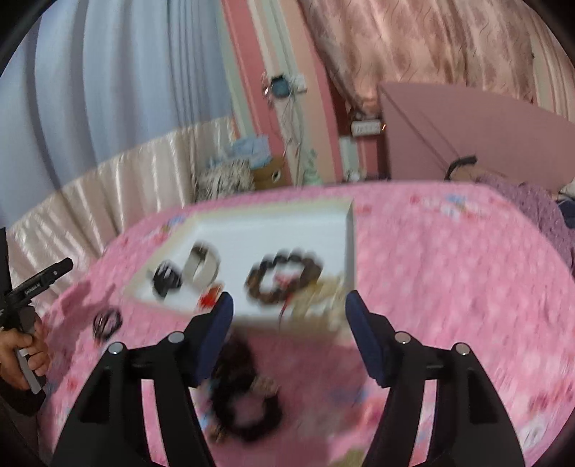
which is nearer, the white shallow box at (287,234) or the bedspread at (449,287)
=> The bedspread.
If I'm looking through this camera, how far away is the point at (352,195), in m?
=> 0.420 m.
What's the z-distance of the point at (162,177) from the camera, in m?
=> 0.680 m.
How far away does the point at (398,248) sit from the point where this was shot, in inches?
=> 10.5 in.
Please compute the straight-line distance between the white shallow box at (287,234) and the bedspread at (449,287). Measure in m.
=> 0.253 m.
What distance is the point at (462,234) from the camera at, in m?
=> 0.246 m.
